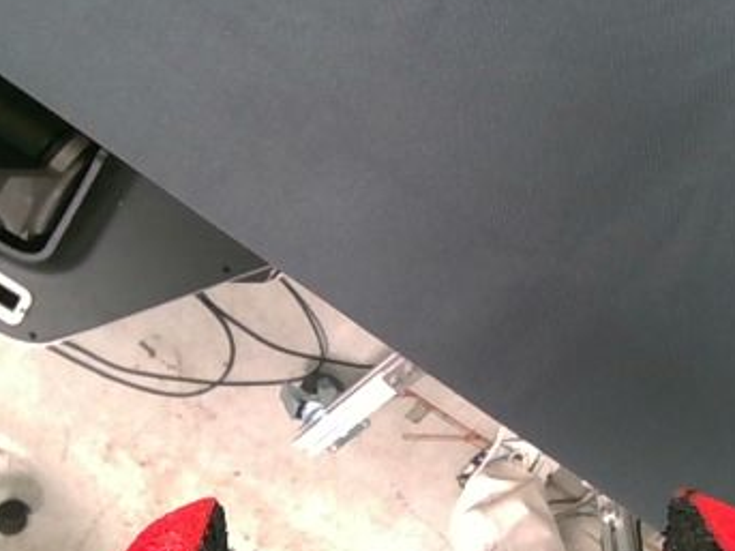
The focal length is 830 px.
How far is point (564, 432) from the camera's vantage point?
0.814 feet

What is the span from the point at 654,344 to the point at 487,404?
0.169 ft

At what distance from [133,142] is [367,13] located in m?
0.072

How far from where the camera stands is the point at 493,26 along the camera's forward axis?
197 millimetres

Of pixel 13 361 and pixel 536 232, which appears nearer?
pixel 536 232

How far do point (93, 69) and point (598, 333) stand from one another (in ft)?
0.502

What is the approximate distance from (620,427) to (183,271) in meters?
0.743

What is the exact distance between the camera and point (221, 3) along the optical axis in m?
0.203

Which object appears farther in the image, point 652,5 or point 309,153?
point 309,153

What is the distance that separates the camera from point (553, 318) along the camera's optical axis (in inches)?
9.10

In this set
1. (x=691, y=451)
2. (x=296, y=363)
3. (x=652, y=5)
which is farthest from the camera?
(x=296, y=363)

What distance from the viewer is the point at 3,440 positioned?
1617mm

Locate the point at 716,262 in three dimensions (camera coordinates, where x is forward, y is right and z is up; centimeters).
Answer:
(21.6, 9.2, 0.3)

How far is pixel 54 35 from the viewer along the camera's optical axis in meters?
0.213

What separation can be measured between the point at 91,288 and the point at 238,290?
412 millimetres

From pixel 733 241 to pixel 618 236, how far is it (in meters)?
0.029

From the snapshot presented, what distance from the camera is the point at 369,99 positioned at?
0.210m

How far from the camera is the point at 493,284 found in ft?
0.751

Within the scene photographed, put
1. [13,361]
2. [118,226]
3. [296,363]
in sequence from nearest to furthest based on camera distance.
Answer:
1. [118,226]
2. [296,363]
3. [13,361]

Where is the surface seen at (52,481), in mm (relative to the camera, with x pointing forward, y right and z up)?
(1649, -636, -416)

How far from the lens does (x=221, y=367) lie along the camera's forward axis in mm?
1441

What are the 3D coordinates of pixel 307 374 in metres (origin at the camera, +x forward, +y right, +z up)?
(1.413, -0.102, -0.170)

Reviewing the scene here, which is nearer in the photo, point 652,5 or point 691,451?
point 652,5
